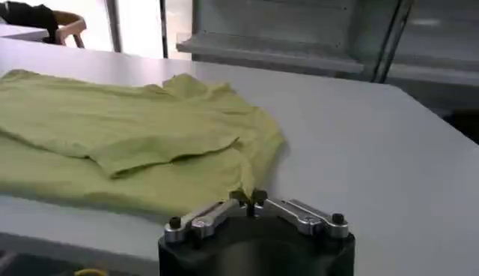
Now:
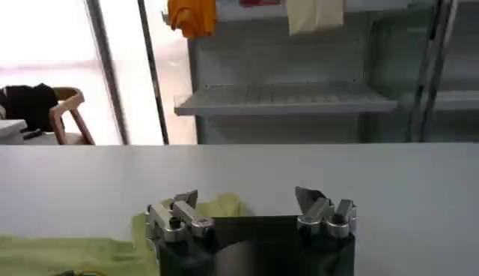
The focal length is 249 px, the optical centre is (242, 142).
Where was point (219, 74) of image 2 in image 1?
[219, 21]
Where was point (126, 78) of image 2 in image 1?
[128, 12]
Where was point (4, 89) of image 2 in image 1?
[5, 4]
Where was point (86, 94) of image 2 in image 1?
[86, 22]
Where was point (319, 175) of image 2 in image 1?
[282, 85]
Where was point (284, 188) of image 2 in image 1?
[257, 87]
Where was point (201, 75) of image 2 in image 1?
[202, 19]
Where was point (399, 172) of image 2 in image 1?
[332, 91]
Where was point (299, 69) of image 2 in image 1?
[291, 28]
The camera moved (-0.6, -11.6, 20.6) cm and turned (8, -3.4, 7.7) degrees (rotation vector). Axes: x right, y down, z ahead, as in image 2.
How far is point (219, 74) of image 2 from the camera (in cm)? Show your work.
Same point in image 1: (219, 21)
Lens distortion: small
Corrected for the turn = (219, 21) rotated by (-8, 3.4, -7.7) degrees = (222, 65)
Parallax in y = 65 − 74 = -9 px, too small to triangulate
Depth ≈ 136.2 cm
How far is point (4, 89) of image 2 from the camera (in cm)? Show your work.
Same point in image 1: (5, 4)
Lens distortion: small
Corrected for the turn = (5, 4) rotated by (-8, 3.4, -7.7) degrees = (31, 80)
Parallax in x = 31 − 4 = 27 px
Pixels from centre = 31 − 242 = -211 px
Depth = (focal length × move right − pixels from centre × move ahead) / parallax = (249 × (-0.6) − (-211) × 20.6) / 27 = (-149.4 − (-4346.6)) / 27 = 4197.2 / 27 = 155.5 cm
